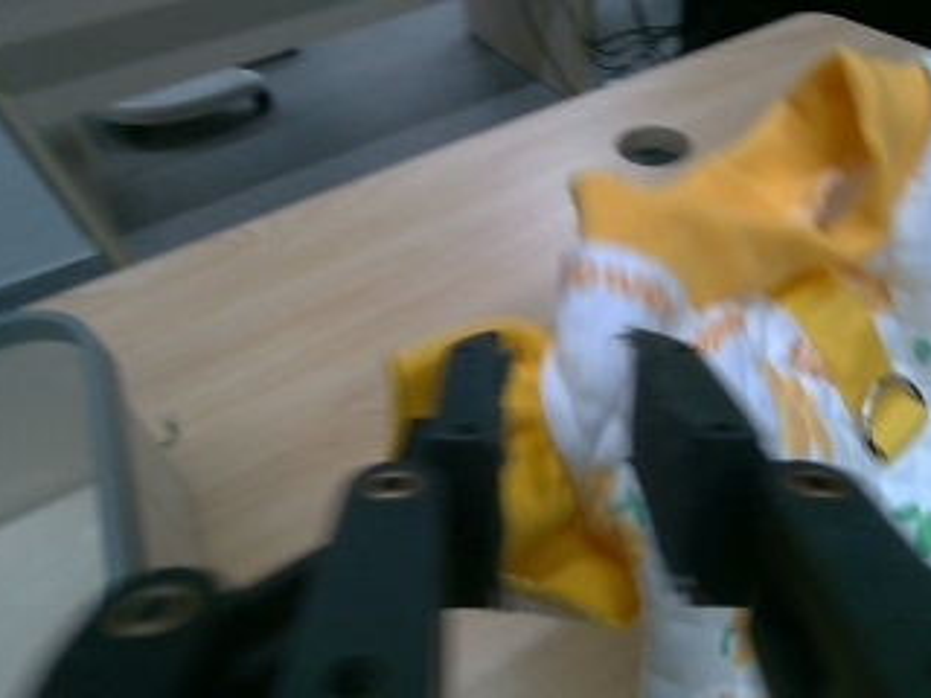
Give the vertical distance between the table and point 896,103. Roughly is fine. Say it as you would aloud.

Fourteen centimetres.

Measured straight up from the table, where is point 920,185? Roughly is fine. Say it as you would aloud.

Twelve centimetres.

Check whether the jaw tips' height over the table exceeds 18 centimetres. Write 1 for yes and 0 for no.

0.

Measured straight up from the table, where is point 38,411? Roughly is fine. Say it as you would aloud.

Five centimetres.

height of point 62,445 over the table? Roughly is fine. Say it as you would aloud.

Three centimetres.

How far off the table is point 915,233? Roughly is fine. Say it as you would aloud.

Eleven centimetres.

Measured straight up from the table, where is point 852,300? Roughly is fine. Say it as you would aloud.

Ten centimetres.

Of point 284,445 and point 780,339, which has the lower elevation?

Point 284,445.

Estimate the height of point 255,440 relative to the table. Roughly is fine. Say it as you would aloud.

Zero centimetres.

